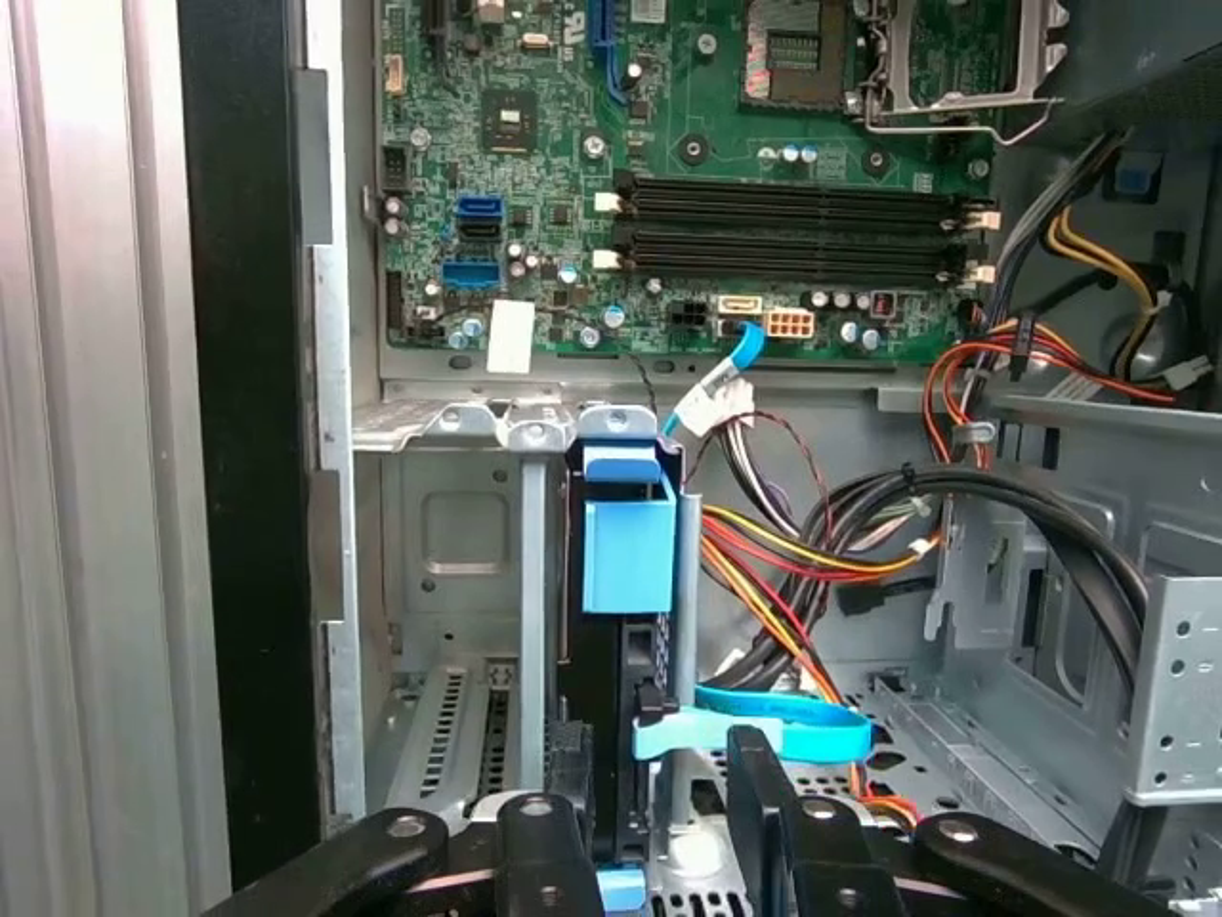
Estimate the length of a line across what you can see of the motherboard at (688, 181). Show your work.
Actual span ≈ 24.1 cm
Edges: (379, 181), (988, 181)
Apparent span = 988 - 379 = 609 px
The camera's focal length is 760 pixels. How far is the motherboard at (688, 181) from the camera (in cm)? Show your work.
Distance from the camera = focal length * actual span / apparent span = 760 * 24.1 / 609 = 30.1 cm
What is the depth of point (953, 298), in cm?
31.4
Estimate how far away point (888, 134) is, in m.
0.300
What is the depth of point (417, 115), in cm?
28.1
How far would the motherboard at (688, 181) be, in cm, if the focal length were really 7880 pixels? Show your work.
Distance from the camera = focal length * actual span / apparent span = 7880 * 24.1 / 609 = 311.8 cm
